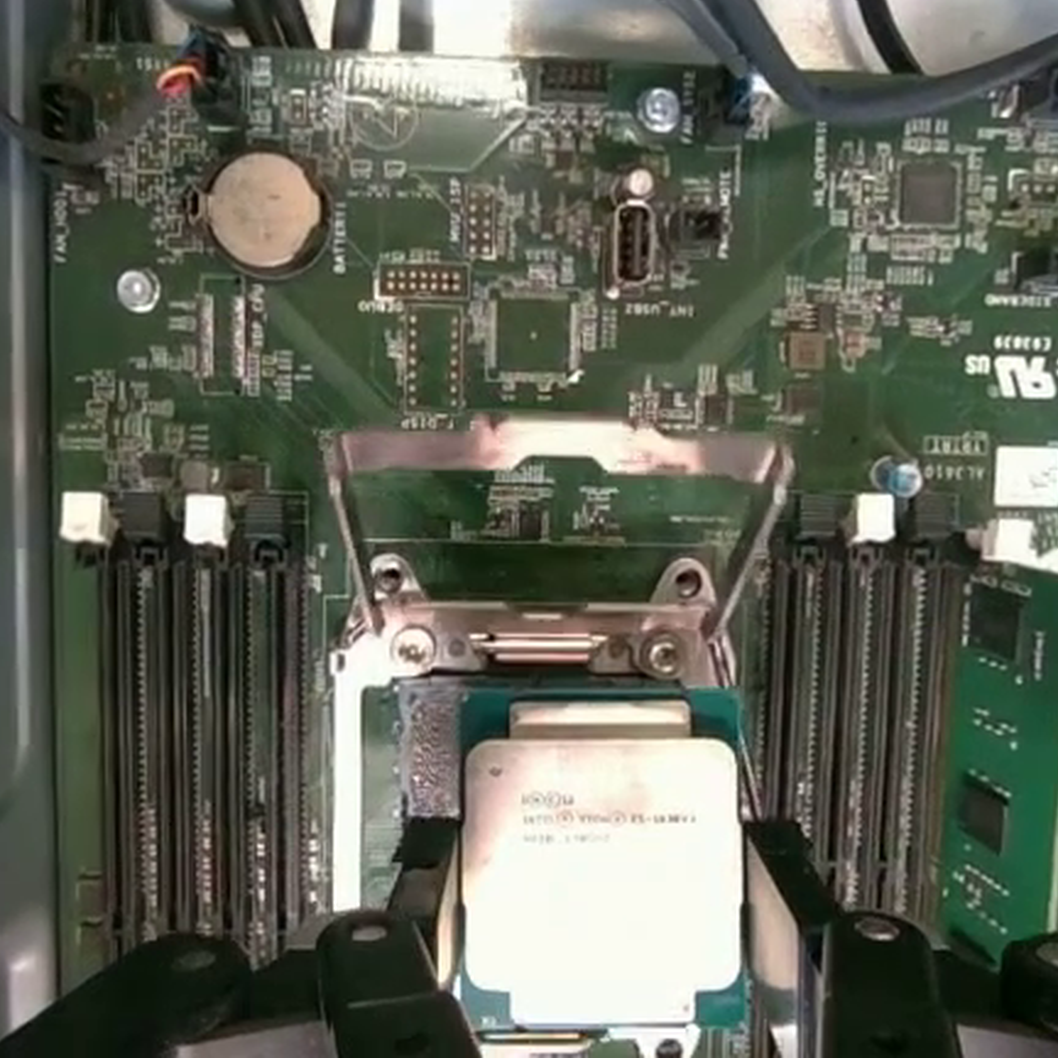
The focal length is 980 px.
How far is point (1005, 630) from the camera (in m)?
0.17
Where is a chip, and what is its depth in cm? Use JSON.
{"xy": [926, 182], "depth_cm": 18.3}
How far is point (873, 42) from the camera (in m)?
0.19
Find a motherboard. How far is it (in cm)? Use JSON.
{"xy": [1034, 361], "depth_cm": 18.7}
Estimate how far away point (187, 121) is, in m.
0.18
